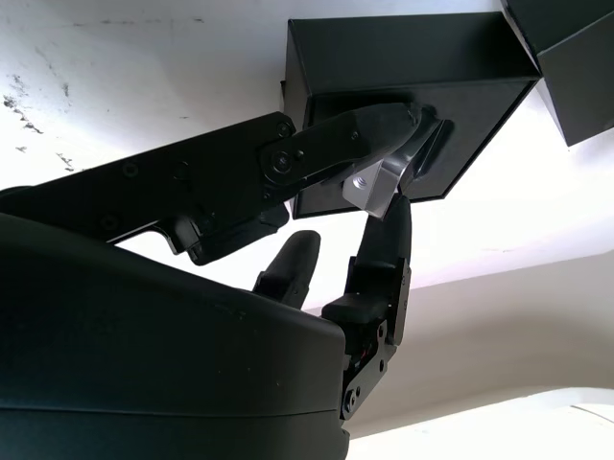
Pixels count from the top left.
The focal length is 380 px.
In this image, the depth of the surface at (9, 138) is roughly six inches.
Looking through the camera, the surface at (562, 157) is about twelve inches away.
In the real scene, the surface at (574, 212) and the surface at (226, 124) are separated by eighteen inches, point to point.
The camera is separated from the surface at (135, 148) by seven inches.
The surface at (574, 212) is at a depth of eighteen inches.
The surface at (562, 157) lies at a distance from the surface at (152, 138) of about twelve inches.
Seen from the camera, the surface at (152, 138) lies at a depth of seven inches.
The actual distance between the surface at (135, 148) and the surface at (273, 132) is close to five inches.
